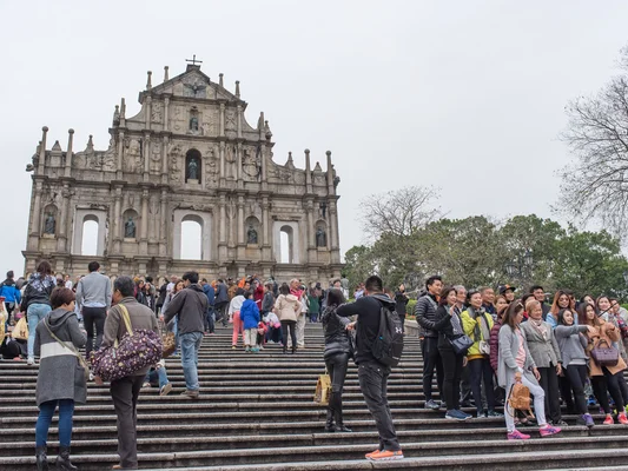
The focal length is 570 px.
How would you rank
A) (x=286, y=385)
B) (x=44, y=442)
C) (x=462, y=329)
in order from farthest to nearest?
(x=286, y=385) → (x=462, y=329) → (x=44, y=442)

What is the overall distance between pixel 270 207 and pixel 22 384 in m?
25.6

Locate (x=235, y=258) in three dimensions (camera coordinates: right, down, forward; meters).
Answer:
(-4.42, 1.28, 31.90)

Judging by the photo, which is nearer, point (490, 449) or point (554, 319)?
point (490, 449)

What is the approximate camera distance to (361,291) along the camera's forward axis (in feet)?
50.0

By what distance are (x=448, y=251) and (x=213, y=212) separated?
13483 mm

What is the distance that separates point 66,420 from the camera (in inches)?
210

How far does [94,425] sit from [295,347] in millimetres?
5631

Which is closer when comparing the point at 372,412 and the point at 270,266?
the point at 372,412

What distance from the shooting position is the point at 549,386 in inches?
294

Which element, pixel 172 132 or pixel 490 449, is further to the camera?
pixel 172 132

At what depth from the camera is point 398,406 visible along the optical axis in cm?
823

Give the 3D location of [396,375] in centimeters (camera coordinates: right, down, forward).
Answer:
(144, 244, 997)

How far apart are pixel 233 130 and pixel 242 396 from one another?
28658mm

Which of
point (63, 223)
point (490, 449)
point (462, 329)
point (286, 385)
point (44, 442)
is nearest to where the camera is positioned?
point (44, 442)

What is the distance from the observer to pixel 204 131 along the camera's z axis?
114 ft

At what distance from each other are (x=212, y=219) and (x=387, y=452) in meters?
28.5

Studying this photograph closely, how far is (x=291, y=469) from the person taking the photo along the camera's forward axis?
5.37 meters

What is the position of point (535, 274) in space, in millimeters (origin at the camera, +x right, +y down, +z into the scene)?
(15287, 2723, 39487)

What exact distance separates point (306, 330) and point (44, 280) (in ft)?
32.4

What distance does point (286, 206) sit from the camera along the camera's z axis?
34.3 meters

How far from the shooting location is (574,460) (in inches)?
244

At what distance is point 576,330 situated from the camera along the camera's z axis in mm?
7604
